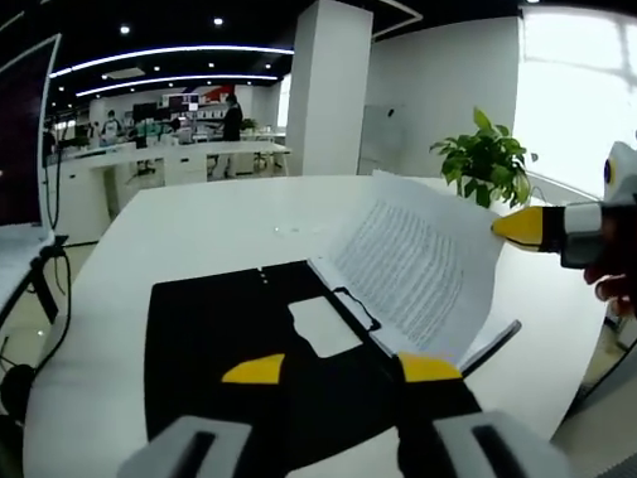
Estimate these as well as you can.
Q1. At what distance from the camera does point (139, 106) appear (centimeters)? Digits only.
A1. 399.4

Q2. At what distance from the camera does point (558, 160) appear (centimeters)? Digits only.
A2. 150.8

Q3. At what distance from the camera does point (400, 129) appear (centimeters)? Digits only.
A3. 308.2

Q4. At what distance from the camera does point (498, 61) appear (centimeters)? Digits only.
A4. 175.4

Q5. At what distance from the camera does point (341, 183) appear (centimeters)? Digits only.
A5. 108.9

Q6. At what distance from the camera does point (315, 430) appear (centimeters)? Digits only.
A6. 19.0

